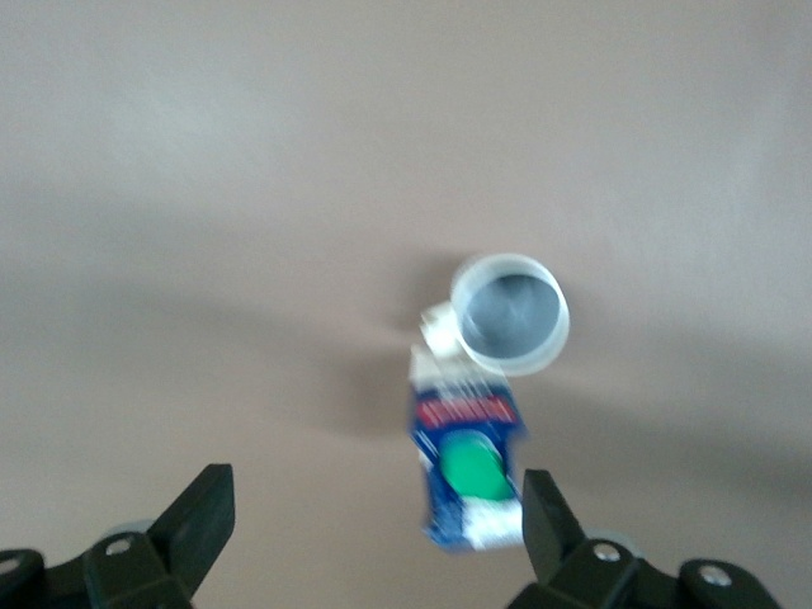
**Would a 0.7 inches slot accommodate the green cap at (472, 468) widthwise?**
No.

